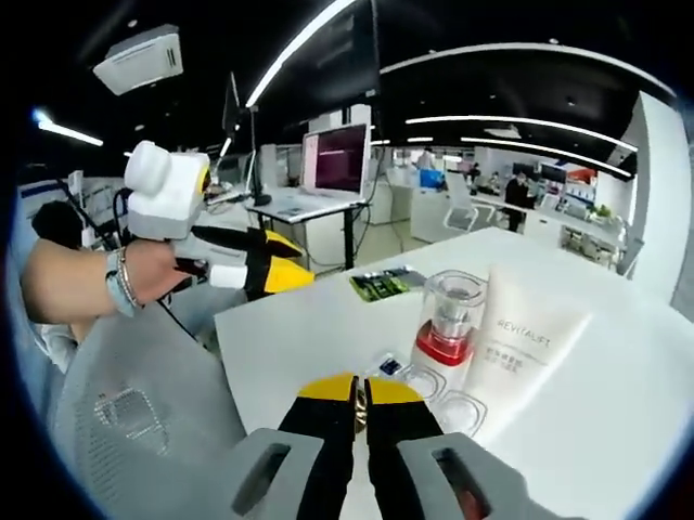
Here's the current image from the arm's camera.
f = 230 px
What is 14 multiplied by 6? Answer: 84
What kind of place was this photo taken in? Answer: An open-plan office
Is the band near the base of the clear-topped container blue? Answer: No, it's red.
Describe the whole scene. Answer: A gripper with yellow-tipped jaws reaches toward a white table holding a white tube, a clear container with a red band and a dark-and-green packet. On the left, a person's arm holds another yellow-and-black gripper. Behind them is an office with a laptop, desks, chairs and bright strip lights on a dark ceiling.
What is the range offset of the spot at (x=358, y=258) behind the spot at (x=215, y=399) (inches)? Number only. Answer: 93.0
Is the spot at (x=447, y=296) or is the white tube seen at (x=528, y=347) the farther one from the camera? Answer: spot at (x=447, y=296)
